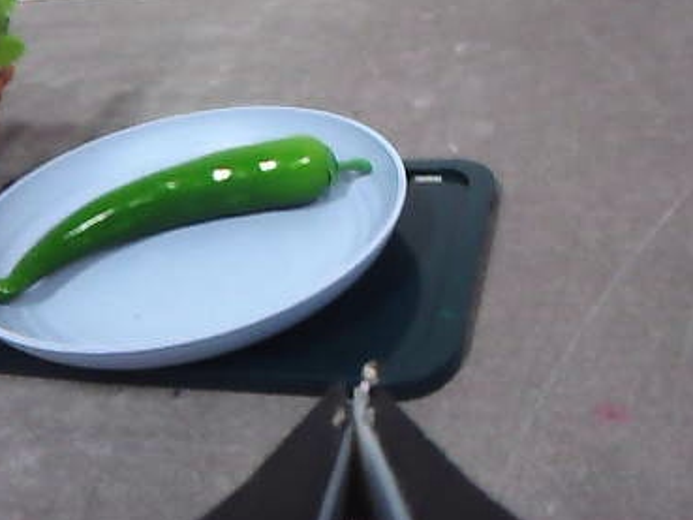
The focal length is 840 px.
Estimate the camera's range to the point at 534,222. Use centimetres. Just the number.
38.0

Estimate depth: the point at 245,175. Use centimetres. Just the number.
39.2

What's the distance to the point at 260,77 from the camera position? Use centimetres. Just the number.
56.5

